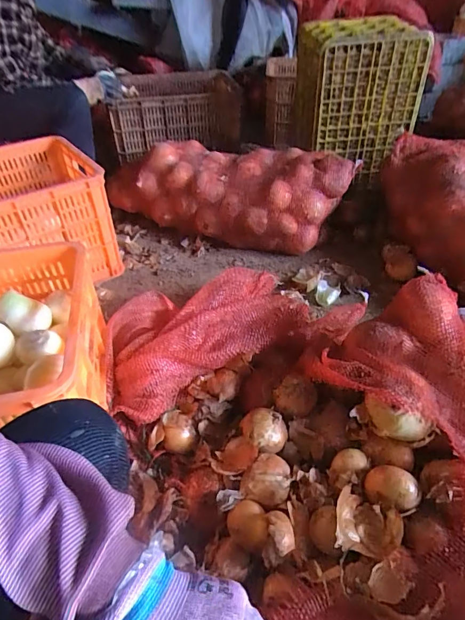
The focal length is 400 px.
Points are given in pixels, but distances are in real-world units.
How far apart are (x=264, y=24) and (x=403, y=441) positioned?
1140 mm

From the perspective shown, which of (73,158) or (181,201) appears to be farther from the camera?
(181,201)

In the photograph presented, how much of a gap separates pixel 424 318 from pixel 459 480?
0.781 ft

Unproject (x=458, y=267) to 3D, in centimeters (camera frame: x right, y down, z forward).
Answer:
(52.5, -9.8, 92.1)

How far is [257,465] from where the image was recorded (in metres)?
0.602

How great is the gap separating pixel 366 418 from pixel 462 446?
0.128 metres

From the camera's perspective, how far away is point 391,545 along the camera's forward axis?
50.4 centimetres

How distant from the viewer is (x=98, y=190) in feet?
2.877

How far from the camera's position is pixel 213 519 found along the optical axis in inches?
23.16

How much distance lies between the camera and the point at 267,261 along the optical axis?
119.0 centimetres

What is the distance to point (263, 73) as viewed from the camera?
1378 millimetres

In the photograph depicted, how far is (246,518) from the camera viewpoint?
566 mm

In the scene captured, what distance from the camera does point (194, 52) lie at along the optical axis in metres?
1.306

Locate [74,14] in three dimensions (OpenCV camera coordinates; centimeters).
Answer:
(-48.1, -89.8, 120.9)

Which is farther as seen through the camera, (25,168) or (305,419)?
(25,168)

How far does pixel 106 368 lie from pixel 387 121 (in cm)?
98.1

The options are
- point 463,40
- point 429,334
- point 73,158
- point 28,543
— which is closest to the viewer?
point 28,543

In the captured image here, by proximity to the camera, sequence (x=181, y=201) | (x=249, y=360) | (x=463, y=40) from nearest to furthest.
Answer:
1. (x=249, y=360)
2. (x=181, y=201)
3. (x=463, y=40)

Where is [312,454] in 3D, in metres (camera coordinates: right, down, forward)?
(0.130, 0.235, 0.645)

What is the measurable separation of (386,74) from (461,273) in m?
0.498

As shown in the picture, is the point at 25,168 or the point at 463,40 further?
the point at 463,40

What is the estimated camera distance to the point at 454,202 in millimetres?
889

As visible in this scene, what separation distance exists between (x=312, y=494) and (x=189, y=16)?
1320 mm
